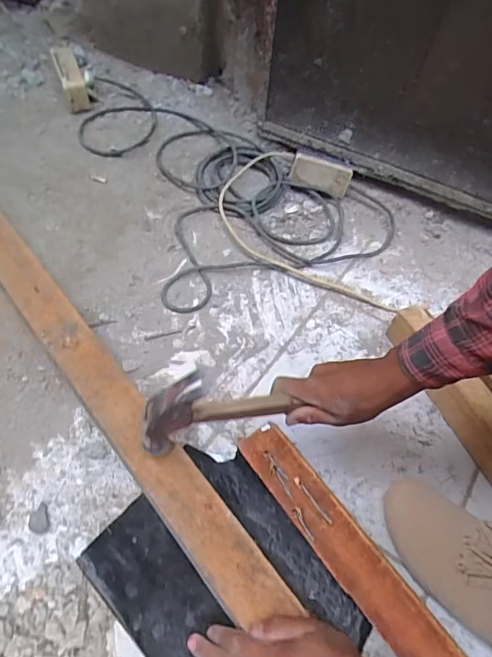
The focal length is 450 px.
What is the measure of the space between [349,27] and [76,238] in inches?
21.65

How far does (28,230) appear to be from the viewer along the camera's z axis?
28.82 inches

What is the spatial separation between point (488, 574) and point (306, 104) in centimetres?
79.4

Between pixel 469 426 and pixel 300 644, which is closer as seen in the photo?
pixel 300 644

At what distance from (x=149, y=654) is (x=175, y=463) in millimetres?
172

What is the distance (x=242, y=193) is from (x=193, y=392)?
0.55 m

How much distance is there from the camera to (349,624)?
1.565 feet

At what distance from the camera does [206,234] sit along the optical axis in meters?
0.80

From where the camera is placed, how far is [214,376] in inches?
25.37

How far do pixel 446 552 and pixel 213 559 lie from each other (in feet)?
0.84

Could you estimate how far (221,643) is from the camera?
1.387 ft

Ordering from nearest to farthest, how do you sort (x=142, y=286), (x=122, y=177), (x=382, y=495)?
1. (x=382, y=495)
2. (x=142, y=286)
3. (x=122, y=177)

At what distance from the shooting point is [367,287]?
76.2 centimetres

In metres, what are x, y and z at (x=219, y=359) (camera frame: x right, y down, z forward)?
(-0.040, 0.045, 0.663)

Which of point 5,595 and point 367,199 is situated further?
point 367,199

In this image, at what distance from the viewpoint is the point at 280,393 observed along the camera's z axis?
0.49 meters

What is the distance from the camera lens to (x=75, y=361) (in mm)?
561

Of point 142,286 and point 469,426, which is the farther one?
point 142,286

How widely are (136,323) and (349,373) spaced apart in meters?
0.35

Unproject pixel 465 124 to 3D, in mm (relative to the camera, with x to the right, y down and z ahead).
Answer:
(362, -337, 747)

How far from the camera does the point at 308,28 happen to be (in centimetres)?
78.4

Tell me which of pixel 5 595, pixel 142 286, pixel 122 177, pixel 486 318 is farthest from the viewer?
pixel 122 177

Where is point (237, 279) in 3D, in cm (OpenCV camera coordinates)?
(-1.5, -8.0, 74.8)
